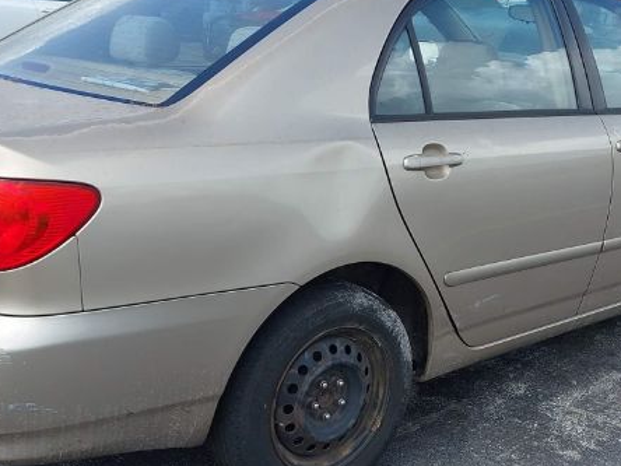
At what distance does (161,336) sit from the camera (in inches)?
93.9

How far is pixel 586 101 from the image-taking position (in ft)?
11.3

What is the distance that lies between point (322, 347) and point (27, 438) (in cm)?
83

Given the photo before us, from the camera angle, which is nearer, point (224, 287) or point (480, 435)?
point (224, 287)

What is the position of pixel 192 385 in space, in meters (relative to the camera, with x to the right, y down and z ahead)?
(-0.30, 0.38, 2.49)

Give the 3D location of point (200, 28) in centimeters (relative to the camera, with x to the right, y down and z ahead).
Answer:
(-33, -61, 304)

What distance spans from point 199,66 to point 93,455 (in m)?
1.09

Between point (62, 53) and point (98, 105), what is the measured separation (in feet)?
2.16

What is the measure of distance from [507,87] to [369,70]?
0.61 metres

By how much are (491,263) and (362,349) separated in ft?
1.75

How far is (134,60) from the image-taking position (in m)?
3.03

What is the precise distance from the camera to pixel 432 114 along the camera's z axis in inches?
117

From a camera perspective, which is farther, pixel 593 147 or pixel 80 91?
pixel 593 147

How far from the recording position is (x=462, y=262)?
3.02 m

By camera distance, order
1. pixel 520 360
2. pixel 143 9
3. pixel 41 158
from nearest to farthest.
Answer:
pixel 41 158 < pixel 143 9 < pixel 520 360

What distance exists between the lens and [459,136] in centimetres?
298

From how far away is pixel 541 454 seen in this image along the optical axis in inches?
126

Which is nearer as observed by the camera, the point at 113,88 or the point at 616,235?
the point at 113,88

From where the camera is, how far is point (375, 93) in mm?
2850

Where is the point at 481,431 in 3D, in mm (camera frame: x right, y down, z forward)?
(597, 692, 3377)

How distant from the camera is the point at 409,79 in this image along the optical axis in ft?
9.69

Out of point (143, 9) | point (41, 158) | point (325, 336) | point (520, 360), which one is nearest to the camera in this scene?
point (41, 158)

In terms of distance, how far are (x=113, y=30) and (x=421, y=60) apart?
1.01m
